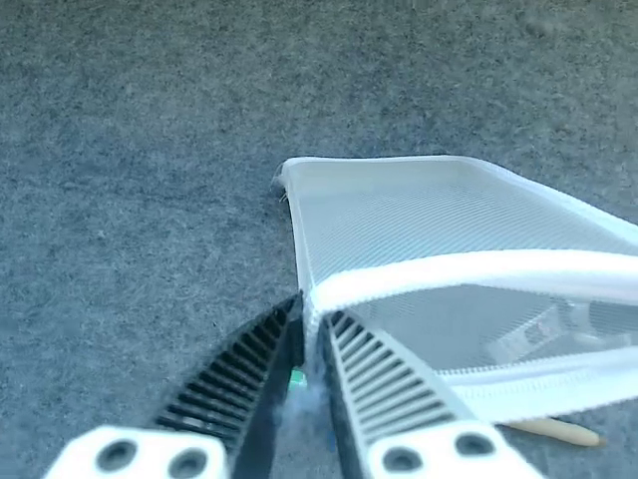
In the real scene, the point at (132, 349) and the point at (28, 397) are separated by 7.0 centimeters, point to point.
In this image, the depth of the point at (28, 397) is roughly 28.7 centimeters.
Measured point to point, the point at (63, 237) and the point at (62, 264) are 1.9 centimeters apart.
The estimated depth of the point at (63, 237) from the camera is 31.0 centimeters.
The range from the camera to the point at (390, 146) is 32.1 centimeters.
